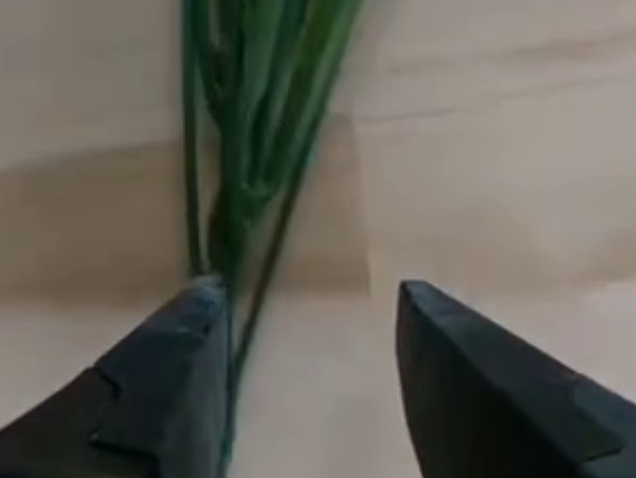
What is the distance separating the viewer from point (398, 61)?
11.7 cm

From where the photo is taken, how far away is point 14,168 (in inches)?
4.36

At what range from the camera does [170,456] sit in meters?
0.07

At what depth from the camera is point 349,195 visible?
0.401 feet

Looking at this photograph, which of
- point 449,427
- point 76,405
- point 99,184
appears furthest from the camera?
point 99,184

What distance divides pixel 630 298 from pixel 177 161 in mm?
86

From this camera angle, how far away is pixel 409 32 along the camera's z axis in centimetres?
11.6

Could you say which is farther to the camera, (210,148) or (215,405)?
(210,148)

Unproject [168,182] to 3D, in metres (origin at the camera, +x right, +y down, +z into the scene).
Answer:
(-0.025, -0.009, 0.116)

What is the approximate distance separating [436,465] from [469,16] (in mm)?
69

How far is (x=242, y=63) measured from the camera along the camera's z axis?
110mm

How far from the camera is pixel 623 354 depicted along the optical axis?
141 mm

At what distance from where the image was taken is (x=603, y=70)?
0.12 meters

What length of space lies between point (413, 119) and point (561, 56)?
27mm

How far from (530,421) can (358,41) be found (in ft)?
0.22

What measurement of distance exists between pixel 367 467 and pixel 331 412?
1.4 centimetres

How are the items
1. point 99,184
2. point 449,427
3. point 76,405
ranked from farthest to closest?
point 99,184
point 449,427
point 76,405

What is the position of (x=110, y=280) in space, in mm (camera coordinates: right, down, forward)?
(-35, 7, 119)

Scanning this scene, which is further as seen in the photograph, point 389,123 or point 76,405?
point 389,123

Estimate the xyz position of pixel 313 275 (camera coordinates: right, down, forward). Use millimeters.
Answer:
(-1, 6, 125)

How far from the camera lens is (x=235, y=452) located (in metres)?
0.13

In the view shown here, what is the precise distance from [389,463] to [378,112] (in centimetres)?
6.6
